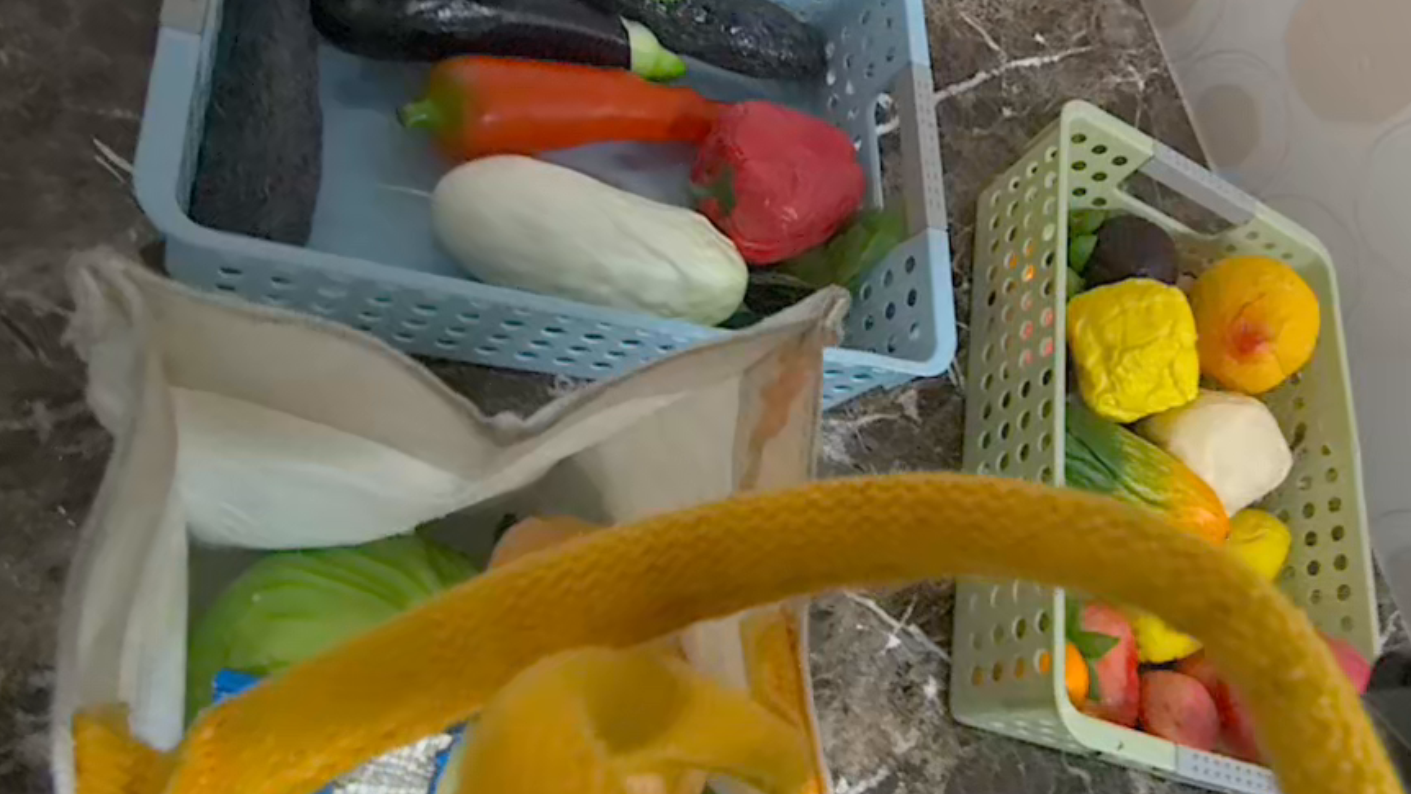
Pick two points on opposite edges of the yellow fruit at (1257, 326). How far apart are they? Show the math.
Physical size ~ 6.8 cm
Edges: (1257, 256), (1257, 393)
Size in pixels = 393 - 256 = 137 px
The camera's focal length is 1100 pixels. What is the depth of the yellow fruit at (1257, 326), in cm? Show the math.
Distance = focal length * physical size / size in pixels = 1100 * 6.8 / 137 = 54.6 cm
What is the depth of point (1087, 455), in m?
0.521
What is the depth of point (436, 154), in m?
0.445
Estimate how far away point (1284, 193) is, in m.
0.798
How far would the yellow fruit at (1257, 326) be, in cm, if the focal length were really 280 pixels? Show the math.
Distance = focal length * physical size / size in pixels = 280 * 6.8 / 137 = 13.9 cm
